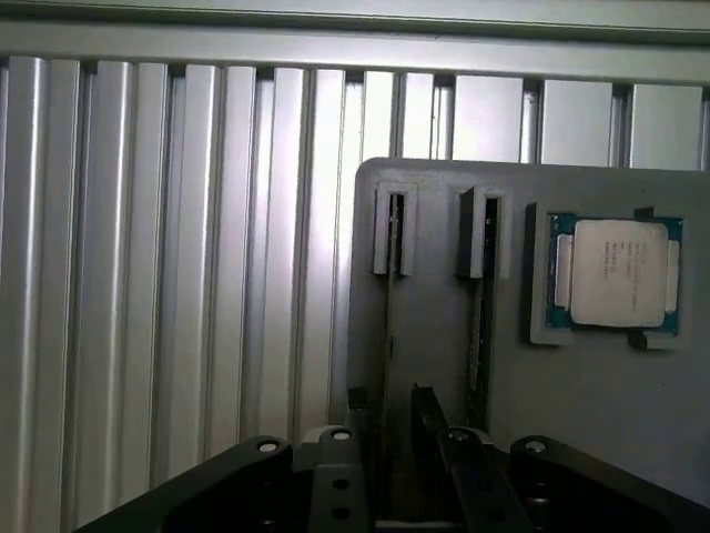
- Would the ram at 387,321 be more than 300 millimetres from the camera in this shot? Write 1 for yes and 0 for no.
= 0
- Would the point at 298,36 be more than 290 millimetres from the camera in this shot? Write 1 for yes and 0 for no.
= 0
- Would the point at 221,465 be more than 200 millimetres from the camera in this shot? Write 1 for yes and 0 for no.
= 0
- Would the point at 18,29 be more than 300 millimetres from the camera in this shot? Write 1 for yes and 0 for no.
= 0
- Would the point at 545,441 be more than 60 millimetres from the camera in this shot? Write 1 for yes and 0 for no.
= 1
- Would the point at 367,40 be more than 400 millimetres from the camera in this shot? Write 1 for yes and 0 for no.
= 0
